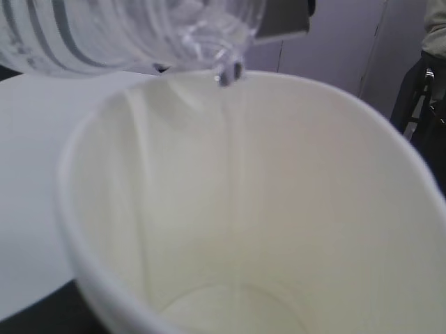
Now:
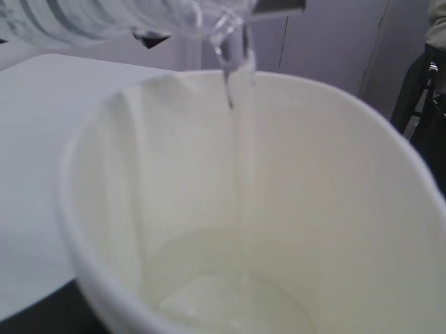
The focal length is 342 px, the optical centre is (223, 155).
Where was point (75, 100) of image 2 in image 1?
[75, 107]
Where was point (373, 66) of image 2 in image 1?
[371, 72]
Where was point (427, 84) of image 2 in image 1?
[424, 90]
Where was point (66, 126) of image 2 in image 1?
[67, 134]
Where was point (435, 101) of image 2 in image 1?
[432, 107]
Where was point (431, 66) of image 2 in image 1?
[427, 73]
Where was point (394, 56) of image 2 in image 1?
[391, 63]
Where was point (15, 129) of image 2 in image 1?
[16, 137]
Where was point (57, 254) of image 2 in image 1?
[58, 261]
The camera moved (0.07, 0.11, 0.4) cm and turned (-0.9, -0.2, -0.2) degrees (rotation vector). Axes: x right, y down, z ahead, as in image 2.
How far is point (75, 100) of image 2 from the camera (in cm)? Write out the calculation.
Match in image 1: (75, 107)
Lens distortion: small
Without the rotation = (75, 107) rotated by (0.9, 0.2, 0.2) degrees = (76, 101)
Parallax in x = 76 − 75 = 1 px, too small to triangulate
Estimated depth ≈ 48.6 cm
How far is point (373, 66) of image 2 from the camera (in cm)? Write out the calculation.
Match in image 1: (371, 72)
Lens distortion: small
Without the rotation = (371, 72) rotated by (0.9, 0.2, 0.2) degrees = (373, 67)
Parallax in y = 67 − 66 = 1 px, too small to triangulate
Estimated depth ≈ 136.0 cm
